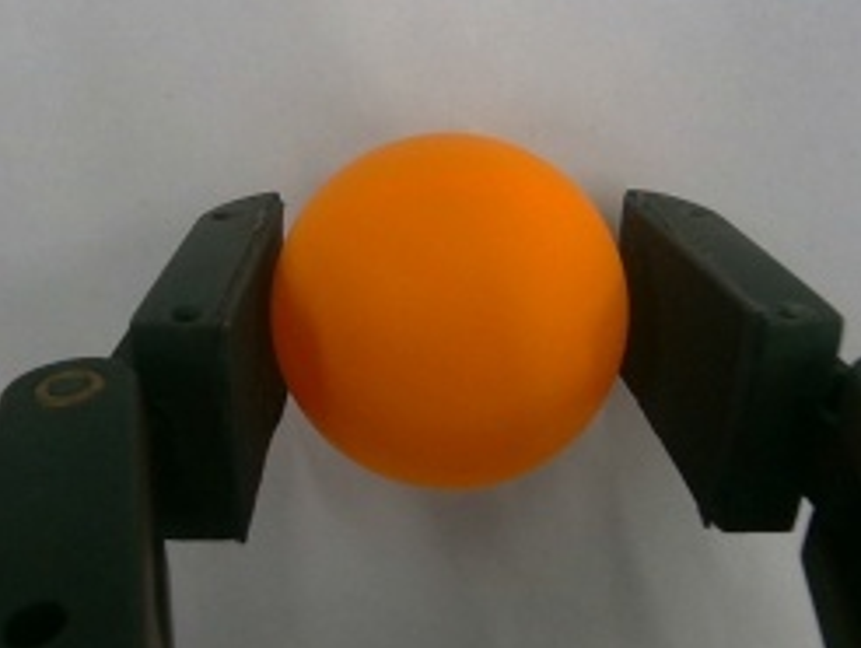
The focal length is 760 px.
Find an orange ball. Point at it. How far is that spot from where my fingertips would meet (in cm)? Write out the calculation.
Where the fingertips would meet: pixel (457, 313), depth: about 11.2 cm
Orange ball: pixel (453, 309), depth: about 7.4 cm
Ahead = object depth - fingertip depth = 7.4 - 11.2 = -3.8 cm
Right of the fingertips: about -0.3 cm
Down from the fingertips: about -0.3 cm
Straight-line distance = sqrt(ahead^2 + right^2 + down^2) = sqrt((-3.8)^2 + (-0.3)^2 + (-0.3)^2) = 3.8 cm
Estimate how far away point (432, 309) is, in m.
0.074
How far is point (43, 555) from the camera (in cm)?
5.1
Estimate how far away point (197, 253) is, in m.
0.082
